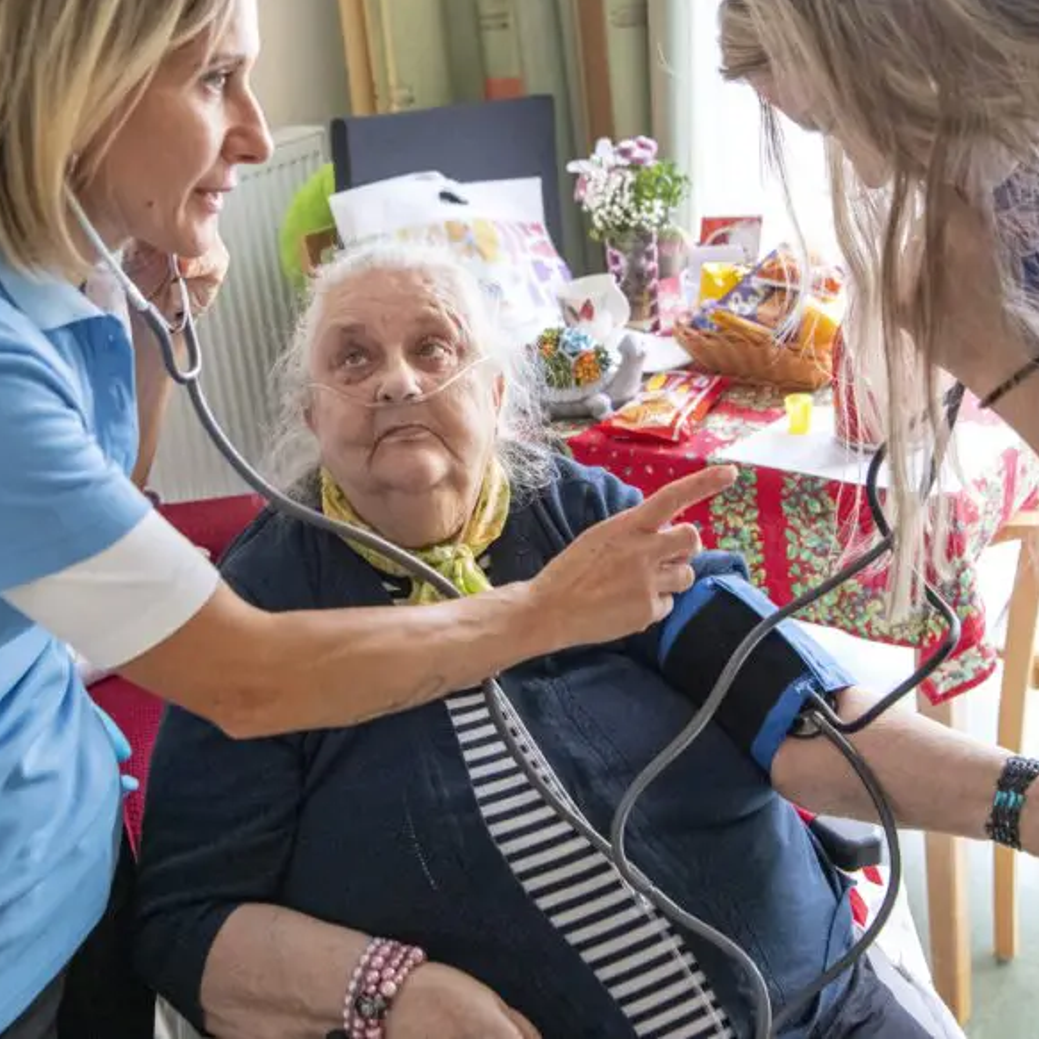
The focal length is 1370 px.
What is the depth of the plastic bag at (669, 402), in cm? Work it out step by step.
Edge pixels: (599, 427), (724, 382)
Actual span ≈ 19.7 cm
Span in pixels = √((724 − 599)² + (427 − 382)²) = 133 px
Distance from the camera = focal length × actual span / span in pixels = 1370 × 19.7 / 133 = 202.9 cm
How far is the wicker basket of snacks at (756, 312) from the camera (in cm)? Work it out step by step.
Edge pixels: (673, 326), (839, 326)
Actual span ≈ 25.7 cm
Span in pixels = 839 − 673 = 166 px
Distance from the camera = focal length × actual span / span in pixels = 1370 × 25.7 / 166 = 212.1 cm
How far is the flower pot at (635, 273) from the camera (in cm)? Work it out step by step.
Edge pixels: (628, 230), (647, 328)
Actual span ≈ 18.7 cm
Span in pixels = √((647 − 628)² + (328 − 230)²) = 100 px
Distance from the camera = focal length × actual span / span in pixels = 1370 × 18.7 / 100 = 256.2 cm
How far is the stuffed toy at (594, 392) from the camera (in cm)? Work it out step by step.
Edge pixels: (538, 399), (645, 358)
Actual span ≈ 17.6 cm
Span in pixels = √((645 − 538)² + (399 − 358)²) = 115 px
Distance from the camera = focal length × actual span / span in pixels = 1370 × 17.6 / 115 = 209.7 cm
